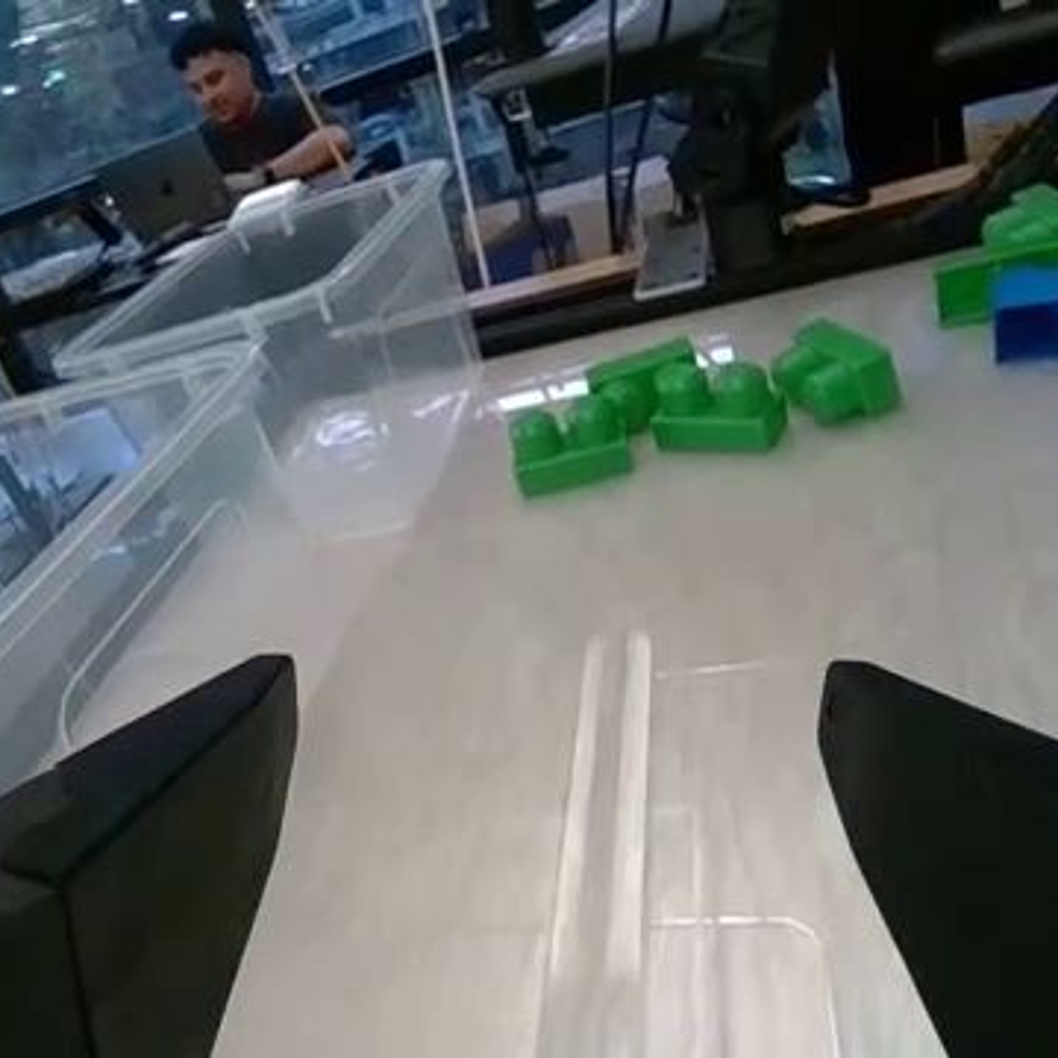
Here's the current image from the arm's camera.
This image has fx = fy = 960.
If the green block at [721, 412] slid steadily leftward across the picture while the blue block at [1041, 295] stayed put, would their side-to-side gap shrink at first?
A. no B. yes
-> A.
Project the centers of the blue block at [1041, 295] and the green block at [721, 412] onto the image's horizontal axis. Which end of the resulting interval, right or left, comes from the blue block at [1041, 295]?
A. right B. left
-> A.
